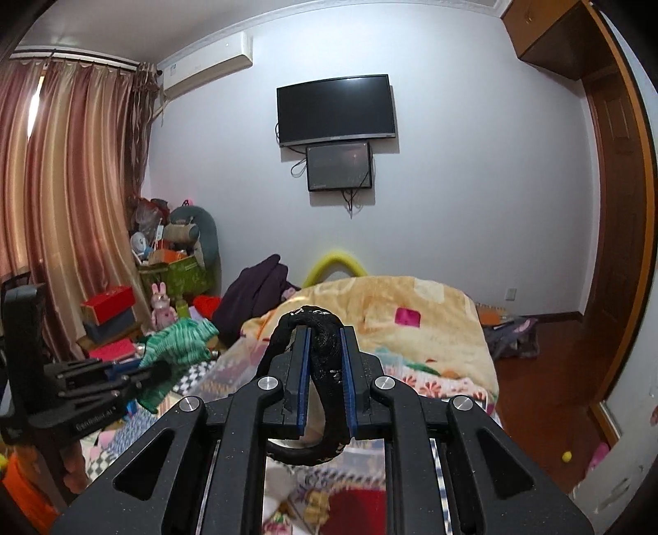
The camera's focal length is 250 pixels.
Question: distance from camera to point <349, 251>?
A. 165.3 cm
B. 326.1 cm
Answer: A. 165.3 cm

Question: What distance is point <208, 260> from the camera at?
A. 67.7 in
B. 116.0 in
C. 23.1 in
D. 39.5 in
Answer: A. 67.7 in

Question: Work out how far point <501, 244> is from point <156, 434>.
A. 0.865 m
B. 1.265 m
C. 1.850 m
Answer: C. 1.850 m

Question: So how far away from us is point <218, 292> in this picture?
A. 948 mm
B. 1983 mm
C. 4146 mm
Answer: B. 1983 mm

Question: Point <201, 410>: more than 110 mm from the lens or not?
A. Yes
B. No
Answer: B. No

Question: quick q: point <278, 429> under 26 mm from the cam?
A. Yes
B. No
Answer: B. No

